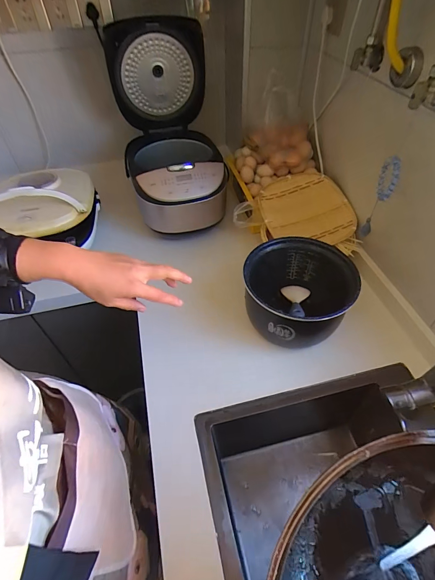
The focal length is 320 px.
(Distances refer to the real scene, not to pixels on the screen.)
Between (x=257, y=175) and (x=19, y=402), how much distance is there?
33.88 inches

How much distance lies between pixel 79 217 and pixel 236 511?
2.640ft

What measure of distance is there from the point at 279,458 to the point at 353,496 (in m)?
0.36

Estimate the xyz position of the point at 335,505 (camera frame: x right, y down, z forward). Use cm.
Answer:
(14.0, 25.5, 37.5)

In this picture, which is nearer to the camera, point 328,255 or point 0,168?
point 328,255

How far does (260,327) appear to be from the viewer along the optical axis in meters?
0.70

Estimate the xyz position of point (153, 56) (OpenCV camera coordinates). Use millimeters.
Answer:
(-166, -609, 825)

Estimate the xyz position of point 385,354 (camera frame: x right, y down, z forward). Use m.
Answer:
(0.413, 0.159, 0.778)

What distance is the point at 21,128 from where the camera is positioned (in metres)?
1.05

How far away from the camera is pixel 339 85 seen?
79.5 centimetres

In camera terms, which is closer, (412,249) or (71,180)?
(412,249)

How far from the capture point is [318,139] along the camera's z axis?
96.5cm

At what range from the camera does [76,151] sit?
3.729 ft

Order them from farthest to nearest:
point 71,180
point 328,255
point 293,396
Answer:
point 71,180 > point 328,255 > point 293,396

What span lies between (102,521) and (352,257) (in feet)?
2.37

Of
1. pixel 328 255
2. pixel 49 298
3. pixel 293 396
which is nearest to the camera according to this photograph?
pixel 293 396

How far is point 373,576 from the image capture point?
1.188ft

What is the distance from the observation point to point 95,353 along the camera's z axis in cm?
107.9

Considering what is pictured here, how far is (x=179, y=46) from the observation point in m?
0.83

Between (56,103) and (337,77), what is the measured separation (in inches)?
34.36

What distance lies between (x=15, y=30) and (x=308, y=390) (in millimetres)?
1212

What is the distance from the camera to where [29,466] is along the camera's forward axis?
0.29 meters

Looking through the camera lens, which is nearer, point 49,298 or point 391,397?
point 391,397
